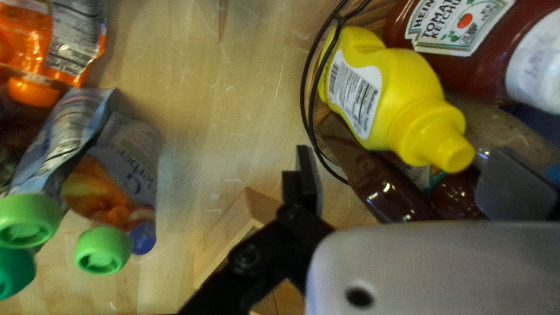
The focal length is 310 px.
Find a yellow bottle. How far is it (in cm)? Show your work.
Pixel: (380, 87)
Edge pixels: (381, 150), (423, 59)
Apparent span = √((423 − 381)² + (150 − 59)²) = 100 px
Real span ≈ 6.3 cm
Depth = focal length × real span ÷ apparent span = 310 × 6.3 ÷ 100 = 19.5 cm
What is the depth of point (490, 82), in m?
0.178
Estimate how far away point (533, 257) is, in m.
0.076
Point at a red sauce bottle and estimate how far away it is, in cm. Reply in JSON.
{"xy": [471, 35], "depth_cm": 17.9}
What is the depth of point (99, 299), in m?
0.429
